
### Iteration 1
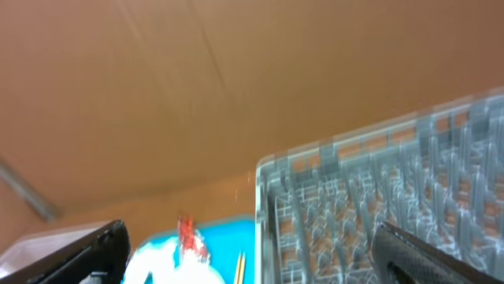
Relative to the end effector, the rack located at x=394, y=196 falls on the right.

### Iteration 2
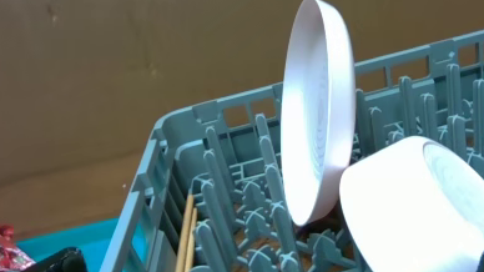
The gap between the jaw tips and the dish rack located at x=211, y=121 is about 37.7 cm.
